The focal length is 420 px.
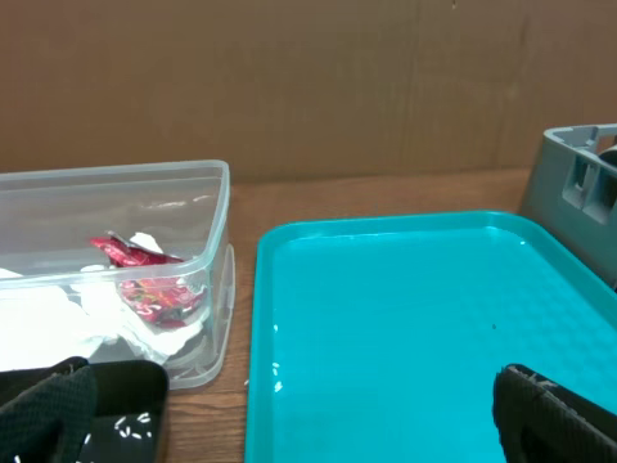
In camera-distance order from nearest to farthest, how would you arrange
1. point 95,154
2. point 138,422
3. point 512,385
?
point 512,385
point 138,422
point 95,154

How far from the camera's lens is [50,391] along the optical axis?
3.03 inches

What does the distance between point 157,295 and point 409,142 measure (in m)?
0.46

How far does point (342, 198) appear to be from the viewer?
57.1 centimetres

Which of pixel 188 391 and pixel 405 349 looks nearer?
pixel 188 391

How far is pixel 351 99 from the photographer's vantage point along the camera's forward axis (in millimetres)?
573

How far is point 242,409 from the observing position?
0.938 ft

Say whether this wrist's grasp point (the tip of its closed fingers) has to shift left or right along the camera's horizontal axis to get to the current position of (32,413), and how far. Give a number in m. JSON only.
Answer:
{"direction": "left", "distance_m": 0.045}

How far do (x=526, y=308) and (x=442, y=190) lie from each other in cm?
24.8

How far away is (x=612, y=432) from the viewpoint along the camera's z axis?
0.213 ft

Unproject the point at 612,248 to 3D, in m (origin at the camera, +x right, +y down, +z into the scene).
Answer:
(0.270, 0.015, 0.375)

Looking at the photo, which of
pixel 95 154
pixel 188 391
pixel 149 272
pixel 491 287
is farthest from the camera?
pixel 95 154

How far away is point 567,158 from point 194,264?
1.249ft

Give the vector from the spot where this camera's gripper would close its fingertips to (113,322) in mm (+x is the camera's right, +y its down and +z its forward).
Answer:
(-123, 24, 171)

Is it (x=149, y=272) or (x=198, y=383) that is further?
(x=198, y=383)

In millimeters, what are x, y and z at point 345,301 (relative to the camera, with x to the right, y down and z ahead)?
(33, 64, 380)

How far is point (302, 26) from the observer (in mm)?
525

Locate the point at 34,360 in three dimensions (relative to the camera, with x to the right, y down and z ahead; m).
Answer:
(-0.186, 0.087, 0.274)

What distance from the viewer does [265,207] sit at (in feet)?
1.82

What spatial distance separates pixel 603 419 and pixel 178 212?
40.1 cm

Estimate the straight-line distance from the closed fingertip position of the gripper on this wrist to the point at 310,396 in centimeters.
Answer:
21.4

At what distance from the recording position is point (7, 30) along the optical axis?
518 mm

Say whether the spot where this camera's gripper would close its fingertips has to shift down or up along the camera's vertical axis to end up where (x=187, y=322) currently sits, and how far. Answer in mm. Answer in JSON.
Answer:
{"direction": "down", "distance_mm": 26}

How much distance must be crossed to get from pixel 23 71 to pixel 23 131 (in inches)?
3.44

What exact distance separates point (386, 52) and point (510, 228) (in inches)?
10.68

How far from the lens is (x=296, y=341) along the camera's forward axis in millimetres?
338

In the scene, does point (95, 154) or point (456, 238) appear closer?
point (456, 238)
